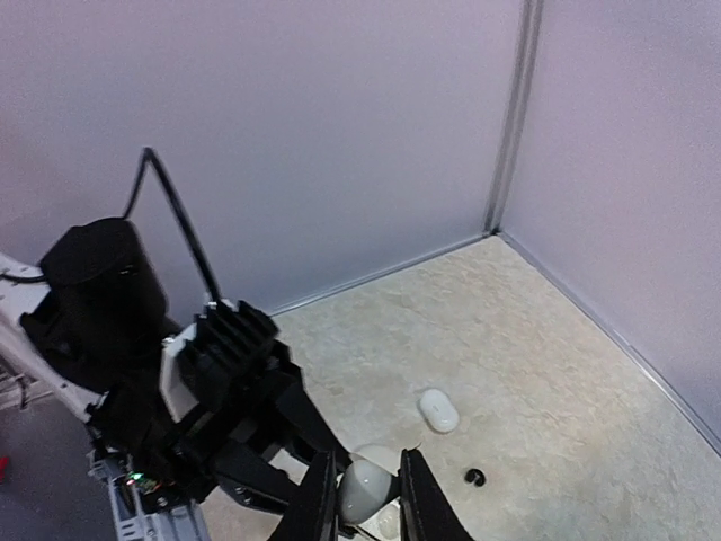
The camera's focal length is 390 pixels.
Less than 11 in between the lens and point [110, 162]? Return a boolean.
false
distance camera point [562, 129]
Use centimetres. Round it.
60 cm
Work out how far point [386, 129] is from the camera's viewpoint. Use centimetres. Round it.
59 cm
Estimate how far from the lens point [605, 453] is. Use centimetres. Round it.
43 cm
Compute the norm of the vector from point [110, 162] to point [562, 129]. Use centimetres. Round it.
72 cm
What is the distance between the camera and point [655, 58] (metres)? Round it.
0.39 m
